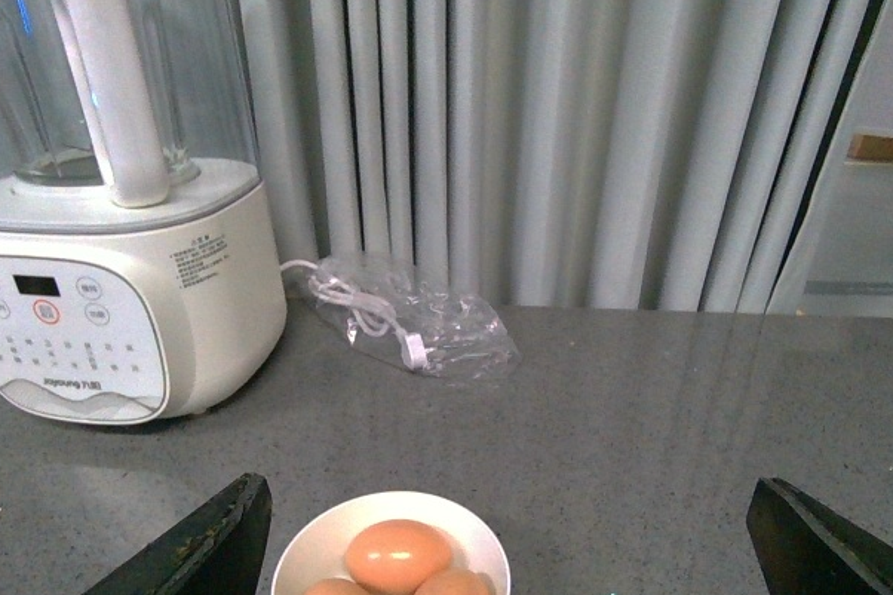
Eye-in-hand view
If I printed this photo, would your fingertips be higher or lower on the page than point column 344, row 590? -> higher
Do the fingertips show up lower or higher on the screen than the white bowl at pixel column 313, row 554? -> higher
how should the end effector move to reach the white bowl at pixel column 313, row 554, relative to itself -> left 8.4 cm, then down 18.3 cm, then forward 14.9 cm
